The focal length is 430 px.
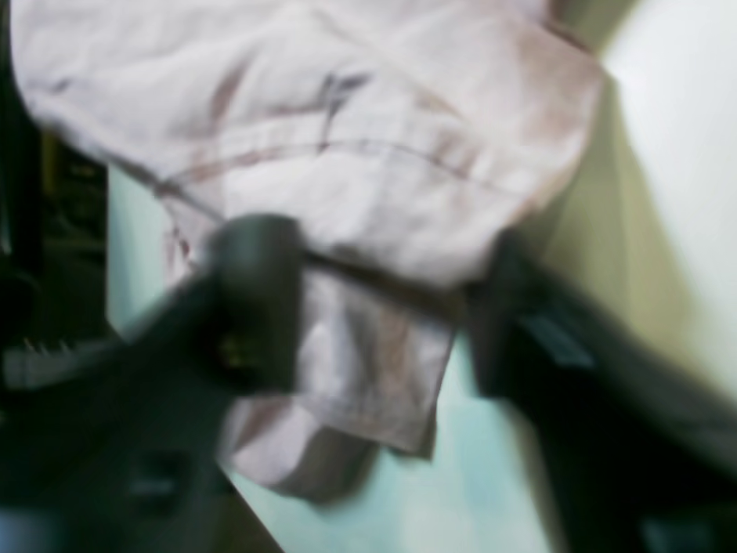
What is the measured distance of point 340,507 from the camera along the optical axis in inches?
8.56

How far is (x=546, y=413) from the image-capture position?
7.8cm

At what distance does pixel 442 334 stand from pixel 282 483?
0.12 m

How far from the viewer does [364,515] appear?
20.4cm

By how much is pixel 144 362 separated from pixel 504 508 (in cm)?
13.2

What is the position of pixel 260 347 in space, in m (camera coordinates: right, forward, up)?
(-0.022, 0.089, -0.015)

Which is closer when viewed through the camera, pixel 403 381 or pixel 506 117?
pixel 506 117

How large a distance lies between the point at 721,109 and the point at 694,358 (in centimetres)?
6.0

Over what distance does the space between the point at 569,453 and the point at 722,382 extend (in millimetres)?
58

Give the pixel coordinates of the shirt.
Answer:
[348, 153]

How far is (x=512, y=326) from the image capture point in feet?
0.27

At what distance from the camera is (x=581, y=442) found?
7.0 cm

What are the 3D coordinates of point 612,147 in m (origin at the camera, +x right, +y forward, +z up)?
(0.066, 0.114, 0.035)

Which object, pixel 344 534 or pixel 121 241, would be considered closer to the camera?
pixel 344 534

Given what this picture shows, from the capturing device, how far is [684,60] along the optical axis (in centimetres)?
10.3

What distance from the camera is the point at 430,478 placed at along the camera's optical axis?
0.17m

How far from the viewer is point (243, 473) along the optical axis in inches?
8.83

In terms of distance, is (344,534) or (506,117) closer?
(506,117)
